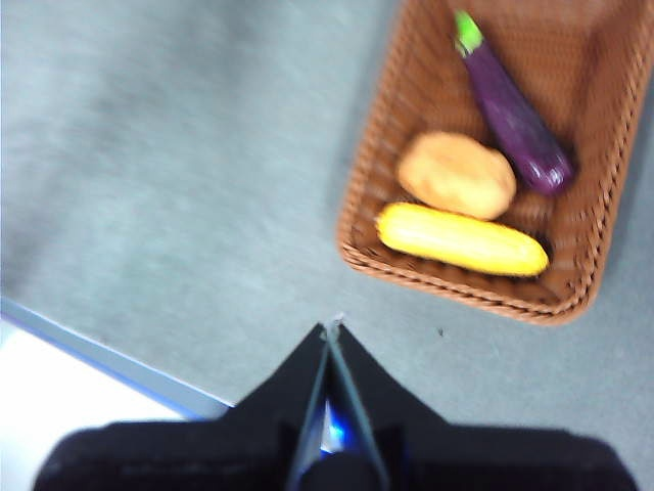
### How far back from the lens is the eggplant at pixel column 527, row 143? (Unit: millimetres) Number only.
363

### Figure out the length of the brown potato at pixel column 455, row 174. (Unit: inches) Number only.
3.5

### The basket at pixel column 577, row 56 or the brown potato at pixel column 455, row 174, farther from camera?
basket

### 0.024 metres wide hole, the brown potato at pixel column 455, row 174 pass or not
no

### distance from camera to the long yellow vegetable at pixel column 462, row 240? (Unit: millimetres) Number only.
361

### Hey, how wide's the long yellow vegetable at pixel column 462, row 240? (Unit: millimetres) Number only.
38

